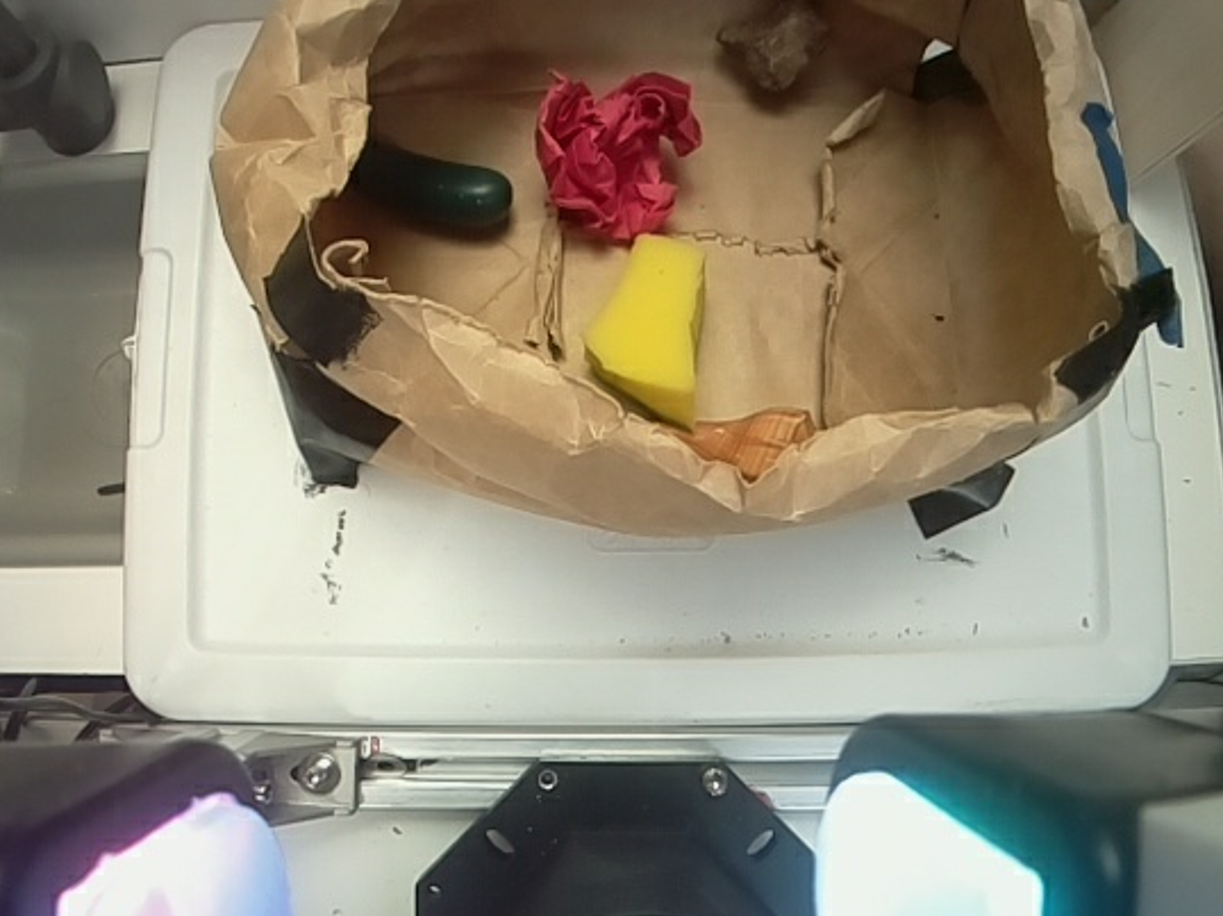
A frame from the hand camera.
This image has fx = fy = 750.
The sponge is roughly 3.7 cm across.
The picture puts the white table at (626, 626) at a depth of 28.8 cm.
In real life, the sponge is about 6.0 cm long.
